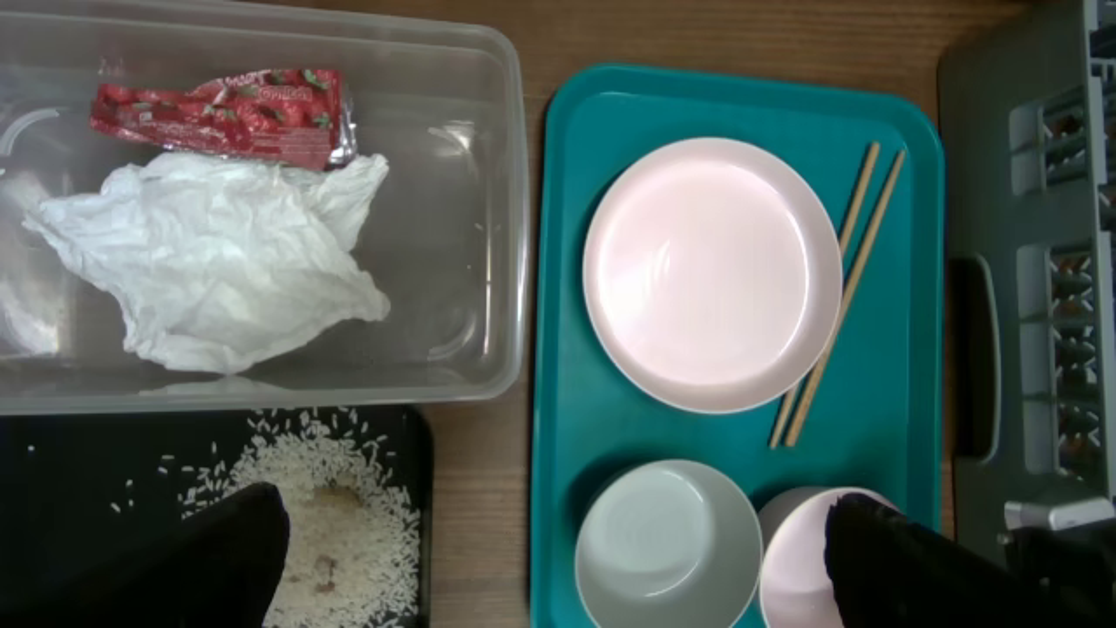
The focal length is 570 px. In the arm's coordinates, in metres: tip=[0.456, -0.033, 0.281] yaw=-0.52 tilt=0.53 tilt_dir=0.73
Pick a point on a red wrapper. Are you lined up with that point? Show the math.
Red wrapper: pixel (262, 114)
Spot straight below the gripper: (485, 402)
Gap right in the image ≈ -0.126 m
Gap up in the image ≈ 0.157 m
Image right, in the arm's axes = (cos(yaw), sin(yaw)) = (cos(-0.52), sin(-0.52)) = (0.868, -0.497)
Image up, in the arm's axes = (-sin(yaw), cos(yaw)) = (0.497, 0.868)
Move = gap right · image right + gap up · image up = -0.126 · (0.868, -0.497) + 0.157 · (0.497, 0.868) = (-0.031, 0.199) m
New position = tip + move = (0.456, -0.033) + (-0.031, 0.199) = (0.425, 0.166) m
Distance to move = √((-0.031)² + 0.199²) = 0.201 m
Lined up (within 0.02 m)? 0.201 ≥ 0.02, so no
